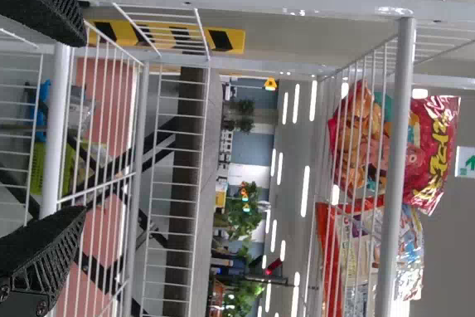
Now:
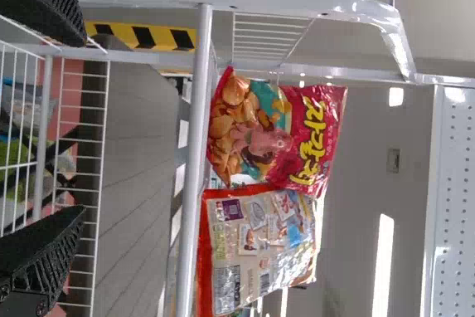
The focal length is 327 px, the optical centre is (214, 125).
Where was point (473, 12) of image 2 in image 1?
out of view
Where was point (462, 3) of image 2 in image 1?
out of view
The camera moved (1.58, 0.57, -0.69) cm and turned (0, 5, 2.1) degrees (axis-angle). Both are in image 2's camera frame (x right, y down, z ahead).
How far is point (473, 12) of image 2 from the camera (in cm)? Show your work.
In image 1: out of view, so can't triangulate
Estimated depth ≈ 144.9 cm
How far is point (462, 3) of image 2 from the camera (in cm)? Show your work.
In image 1: out of view, so can't triangulate
Estimated depth ≈ 145.4 cm
